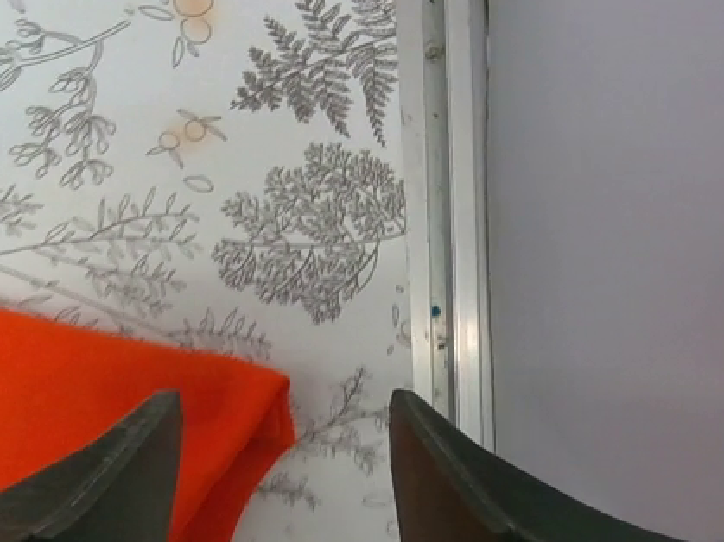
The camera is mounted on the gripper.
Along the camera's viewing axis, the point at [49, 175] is 206 millimeters out.
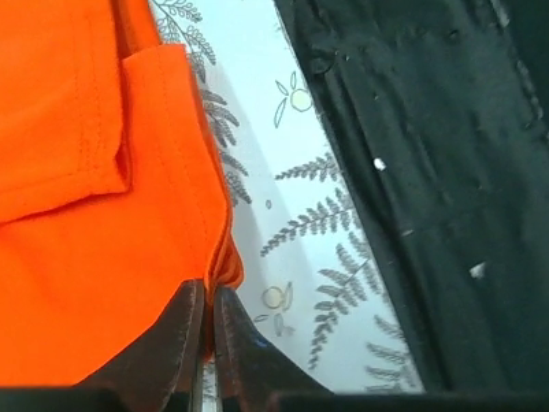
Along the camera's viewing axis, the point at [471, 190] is 200 millimeters out.
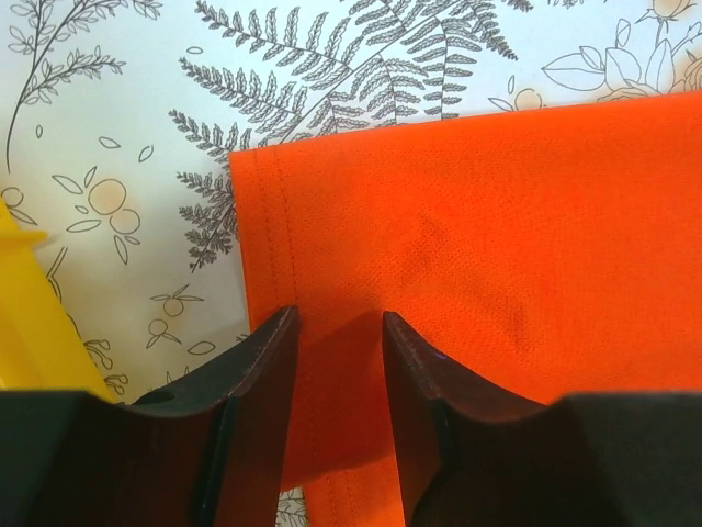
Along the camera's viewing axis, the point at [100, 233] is 145 millimeters out.
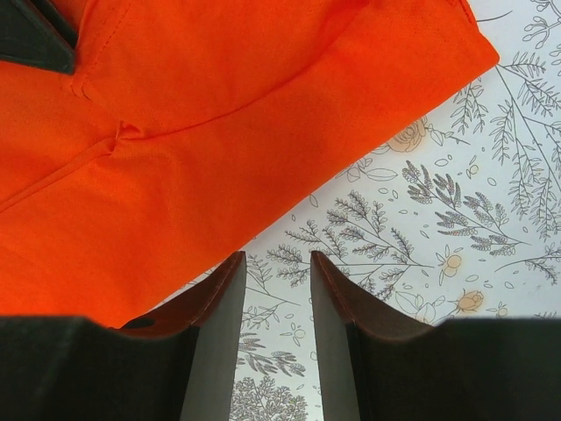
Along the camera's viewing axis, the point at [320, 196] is 230 millimeters out.
